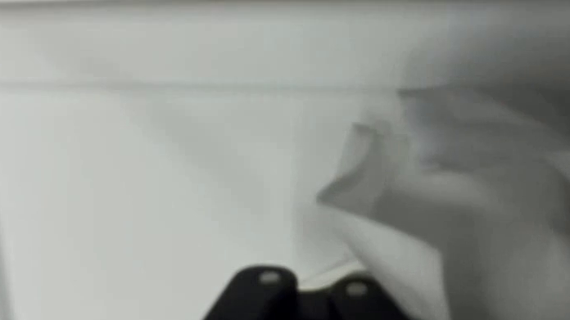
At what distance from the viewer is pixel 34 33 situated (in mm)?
176

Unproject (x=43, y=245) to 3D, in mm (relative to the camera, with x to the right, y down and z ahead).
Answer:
(-72, 26, 191)

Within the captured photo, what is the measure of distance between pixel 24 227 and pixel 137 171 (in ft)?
0.142

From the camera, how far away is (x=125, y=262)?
183 mm

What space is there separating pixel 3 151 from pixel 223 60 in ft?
0.245

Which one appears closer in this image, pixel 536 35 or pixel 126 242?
pixel 536 35

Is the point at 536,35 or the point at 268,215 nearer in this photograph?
the point at 536,35

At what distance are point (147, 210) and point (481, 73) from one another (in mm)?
100

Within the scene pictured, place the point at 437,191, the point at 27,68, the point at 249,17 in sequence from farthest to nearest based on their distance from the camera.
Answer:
1. the point at 27,68
2. the point at 249,17
3. the point at 437,191

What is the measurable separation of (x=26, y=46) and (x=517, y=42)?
0.431 ft

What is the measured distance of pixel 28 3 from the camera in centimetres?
18.1

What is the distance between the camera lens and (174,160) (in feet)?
0.564

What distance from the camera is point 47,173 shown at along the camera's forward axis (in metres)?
0.185

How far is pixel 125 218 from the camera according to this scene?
0.590ft

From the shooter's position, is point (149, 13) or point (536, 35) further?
point (149, 13)

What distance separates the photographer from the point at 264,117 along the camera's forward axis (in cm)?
16.2

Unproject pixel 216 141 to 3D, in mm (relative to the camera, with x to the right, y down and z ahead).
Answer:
(-18, -5, 167)

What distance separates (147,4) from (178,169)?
45 mm

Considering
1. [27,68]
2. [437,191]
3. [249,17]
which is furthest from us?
[27,68]

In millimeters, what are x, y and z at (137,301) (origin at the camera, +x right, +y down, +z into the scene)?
(-44, 43, 185)

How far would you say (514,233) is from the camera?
120 mm

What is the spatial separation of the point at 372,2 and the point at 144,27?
0.060m

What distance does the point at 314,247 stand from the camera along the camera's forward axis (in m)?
0.165
